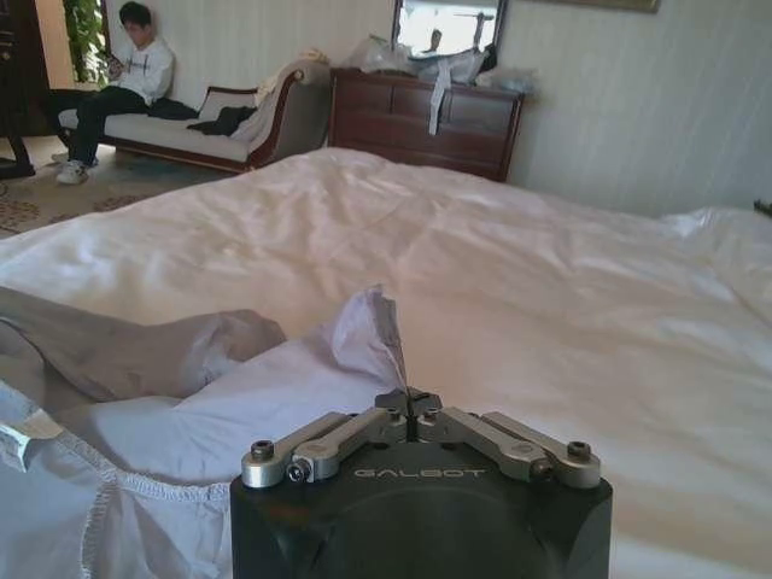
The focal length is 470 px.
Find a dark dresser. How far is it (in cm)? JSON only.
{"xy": [381, 111], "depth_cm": 289.0}
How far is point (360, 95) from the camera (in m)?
2.900
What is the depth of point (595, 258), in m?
0.896
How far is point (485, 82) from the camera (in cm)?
274.1
